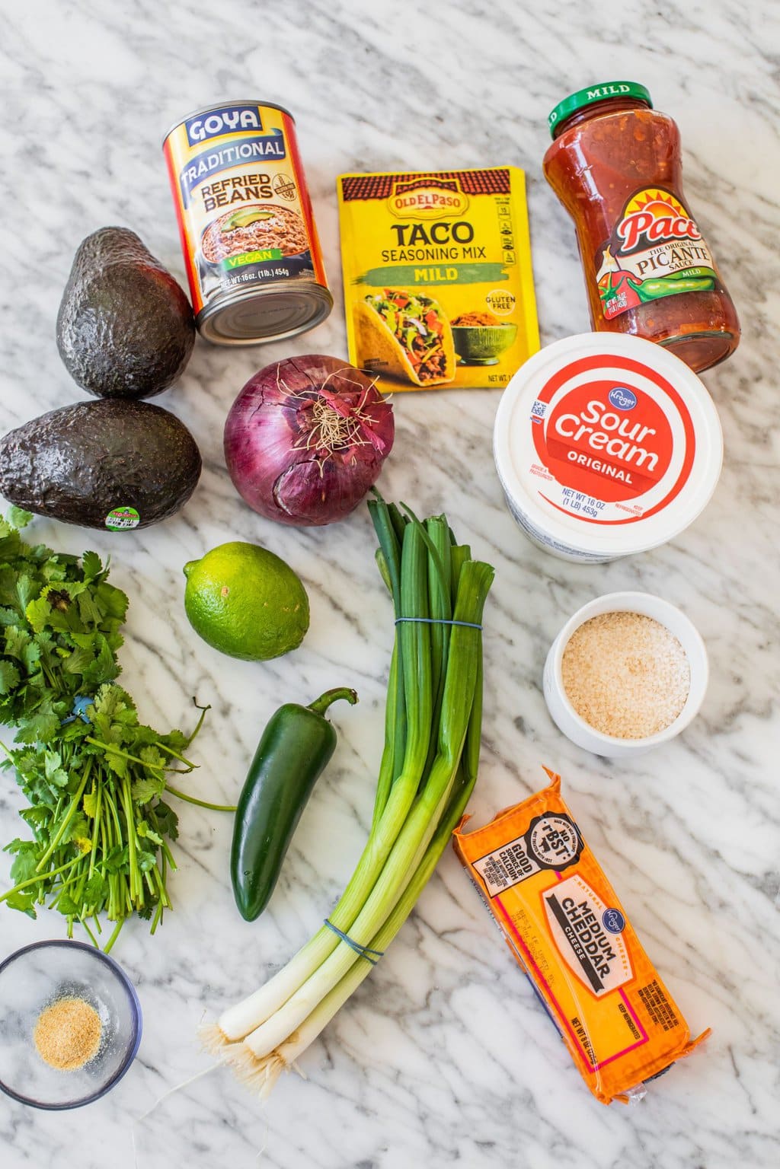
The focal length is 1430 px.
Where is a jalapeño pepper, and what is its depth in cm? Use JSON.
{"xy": [277, 795], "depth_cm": 74.9}
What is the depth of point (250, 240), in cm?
75.6
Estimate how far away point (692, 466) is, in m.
0.753
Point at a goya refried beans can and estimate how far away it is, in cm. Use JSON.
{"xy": [247, 224], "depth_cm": 75.6}
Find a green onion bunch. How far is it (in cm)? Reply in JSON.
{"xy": [397, 806], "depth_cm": 73.5}
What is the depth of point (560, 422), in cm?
75.4
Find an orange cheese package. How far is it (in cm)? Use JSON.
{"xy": [576, 944], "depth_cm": 74.2}
